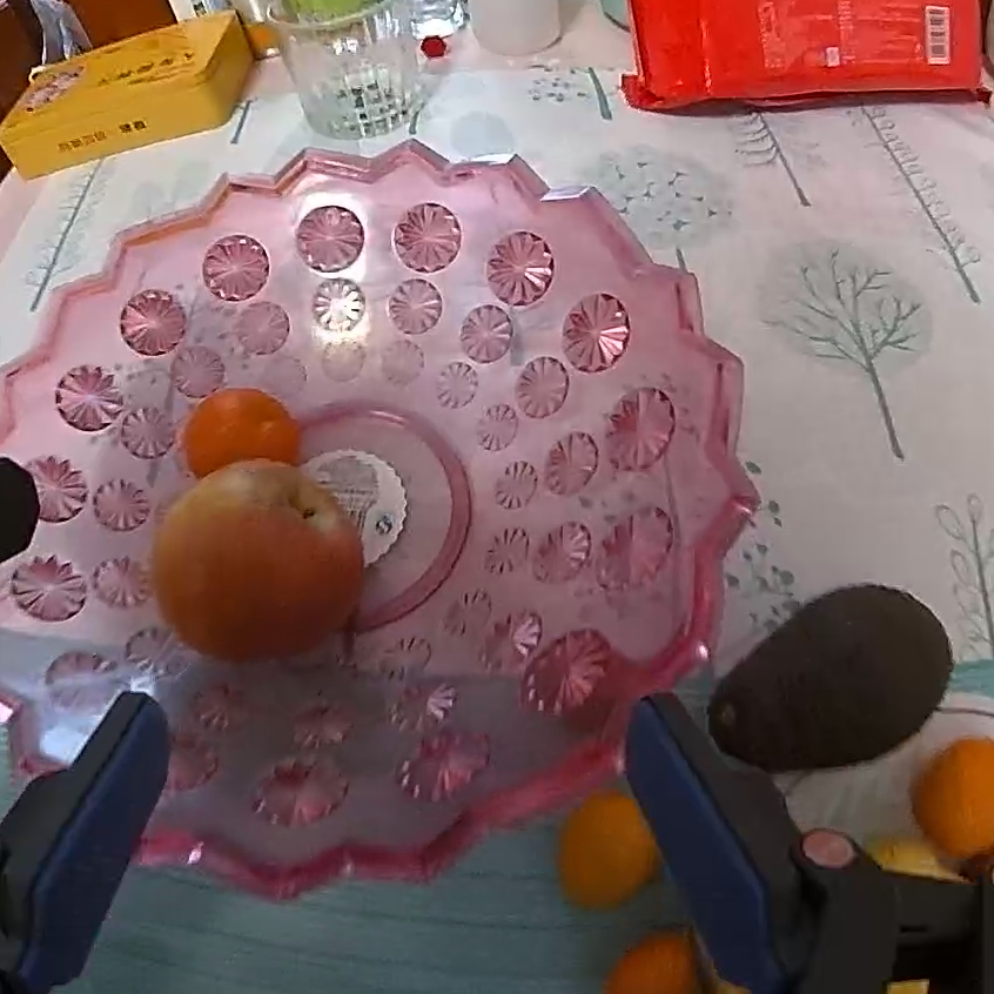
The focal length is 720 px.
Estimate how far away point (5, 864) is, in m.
0.07
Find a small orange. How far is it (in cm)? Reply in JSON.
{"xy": [240, 423], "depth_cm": 26.1}
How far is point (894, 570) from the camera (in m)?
0.23
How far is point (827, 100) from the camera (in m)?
0.35
